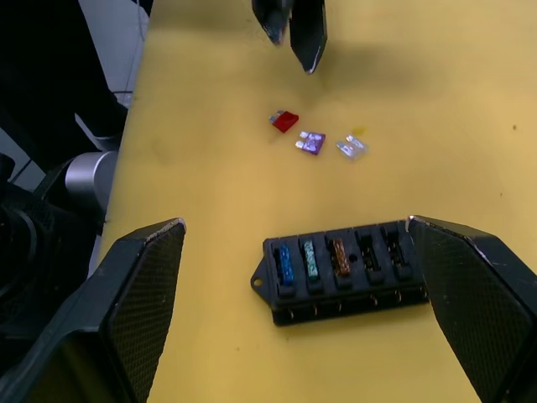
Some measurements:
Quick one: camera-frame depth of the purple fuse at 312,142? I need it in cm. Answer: Looks like 24.4 centimeters.
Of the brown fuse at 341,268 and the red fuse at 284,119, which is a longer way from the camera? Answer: I think the red fuse.
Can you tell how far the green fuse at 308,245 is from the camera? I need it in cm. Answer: Maybe 17.5 centimeters.
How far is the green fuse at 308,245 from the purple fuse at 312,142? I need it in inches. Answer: They're about 3.8 inches apart.
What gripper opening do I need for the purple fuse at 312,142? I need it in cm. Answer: 1.8 centimeters, roughly.
